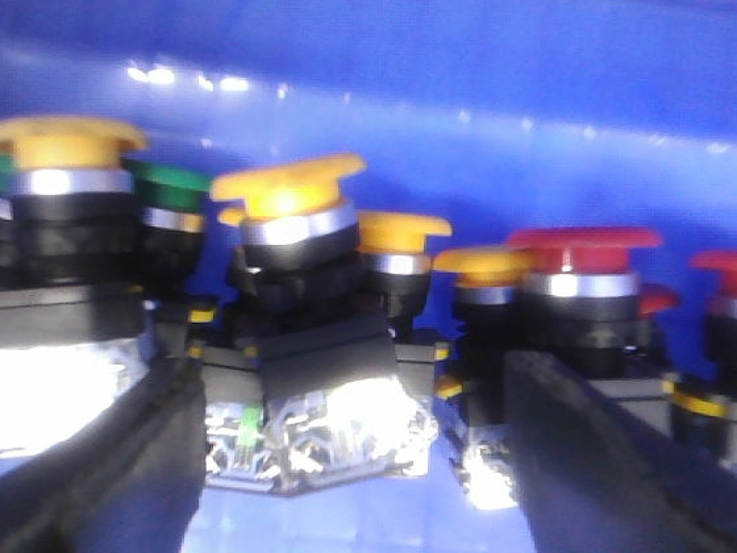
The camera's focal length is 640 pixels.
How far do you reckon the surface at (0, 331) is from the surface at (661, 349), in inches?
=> Just about 6.6 in.
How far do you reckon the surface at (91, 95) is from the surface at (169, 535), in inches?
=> Just about 6.0 in.
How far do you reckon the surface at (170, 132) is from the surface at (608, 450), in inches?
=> Just about 6.6 in.
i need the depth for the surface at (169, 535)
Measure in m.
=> 0.103 m or so.
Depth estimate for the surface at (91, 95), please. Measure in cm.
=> Approximately 20.3 cm.
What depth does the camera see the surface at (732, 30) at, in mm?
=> Approximately 223 mm.
